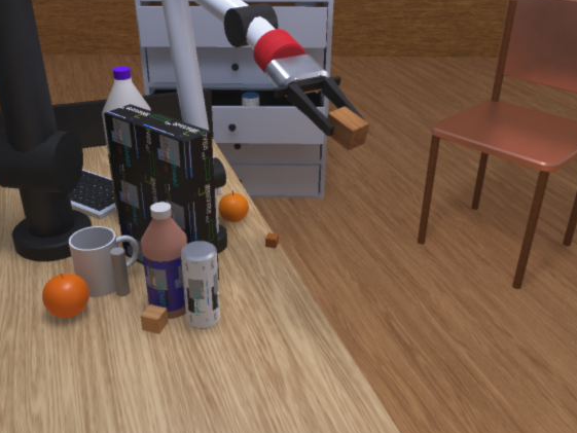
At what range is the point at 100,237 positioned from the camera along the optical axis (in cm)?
105.2

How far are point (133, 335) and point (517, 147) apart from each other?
1.438 m

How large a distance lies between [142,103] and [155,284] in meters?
0.359

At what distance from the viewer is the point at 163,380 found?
0.867 metres

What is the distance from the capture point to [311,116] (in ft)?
2.460

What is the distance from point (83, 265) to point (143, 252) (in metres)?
0.129

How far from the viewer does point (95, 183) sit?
1348 mm

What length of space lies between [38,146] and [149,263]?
30.0 centimetres

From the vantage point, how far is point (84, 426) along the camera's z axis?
0.794 metres

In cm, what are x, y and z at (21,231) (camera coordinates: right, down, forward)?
(-49.7, 2.9, 113.6)

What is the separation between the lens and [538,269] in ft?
7.138

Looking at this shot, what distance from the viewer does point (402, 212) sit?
251.4 centimetres

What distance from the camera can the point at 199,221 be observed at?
0.980m

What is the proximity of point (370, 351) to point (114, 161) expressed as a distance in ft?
3.454

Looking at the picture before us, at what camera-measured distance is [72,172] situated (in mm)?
1094

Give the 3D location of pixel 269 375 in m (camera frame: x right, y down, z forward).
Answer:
(-0.027, 0.226, 0.878)

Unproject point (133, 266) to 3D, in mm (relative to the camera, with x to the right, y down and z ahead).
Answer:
(-280, 91, 1105)
